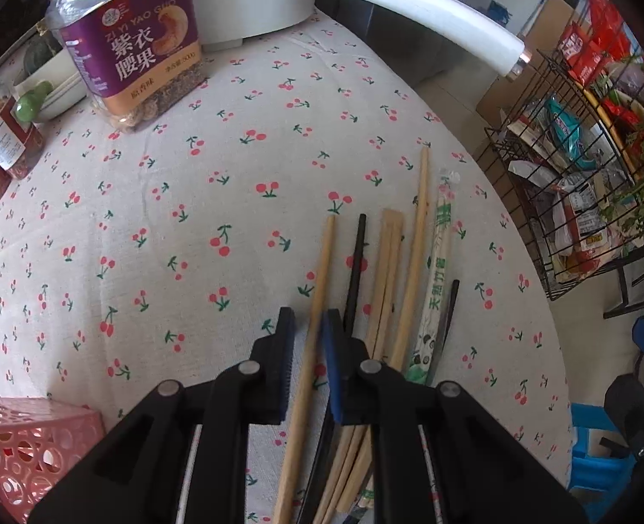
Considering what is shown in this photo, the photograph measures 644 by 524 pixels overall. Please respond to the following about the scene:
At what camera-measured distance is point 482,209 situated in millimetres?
160

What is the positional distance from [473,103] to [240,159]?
3.150 feet

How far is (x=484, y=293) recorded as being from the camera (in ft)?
0.46

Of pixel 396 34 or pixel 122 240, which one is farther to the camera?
pixel 396 34

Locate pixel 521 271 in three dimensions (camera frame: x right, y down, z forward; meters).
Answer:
(0.144, 0.009, 0.149)

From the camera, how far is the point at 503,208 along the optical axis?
0.17 m

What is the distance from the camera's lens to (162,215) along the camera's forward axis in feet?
0.44

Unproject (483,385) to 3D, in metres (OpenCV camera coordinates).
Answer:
(0.098, 0.075, 0.124)

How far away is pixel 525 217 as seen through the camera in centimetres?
30.4

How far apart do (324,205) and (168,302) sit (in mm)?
103

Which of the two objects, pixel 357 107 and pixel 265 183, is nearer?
pixel 265 183

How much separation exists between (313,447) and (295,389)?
0.109ft

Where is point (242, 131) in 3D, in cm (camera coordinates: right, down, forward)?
(-5.4, -8.8, 15.7)

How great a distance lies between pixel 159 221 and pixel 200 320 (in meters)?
0.07

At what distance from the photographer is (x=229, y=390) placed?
0.07 m

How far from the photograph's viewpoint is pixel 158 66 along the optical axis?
11.9cm

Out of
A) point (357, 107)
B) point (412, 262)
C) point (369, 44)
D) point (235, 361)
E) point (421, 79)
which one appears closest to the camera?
point (235, 361)

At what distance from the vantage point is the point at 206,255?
0.428 ft

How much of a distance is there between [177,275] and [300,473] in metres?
0.12

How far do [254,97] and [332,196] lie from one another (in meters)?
0.11

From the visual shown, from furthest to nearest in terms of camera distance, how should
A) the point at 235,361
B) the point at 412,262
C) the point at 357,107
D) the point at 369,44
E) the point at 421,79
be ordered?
the point at 421,79, the point at 369,44, the point at 357,107, the point at 412,262, the point at 235,361

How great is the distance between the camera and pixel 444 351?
0.422ft
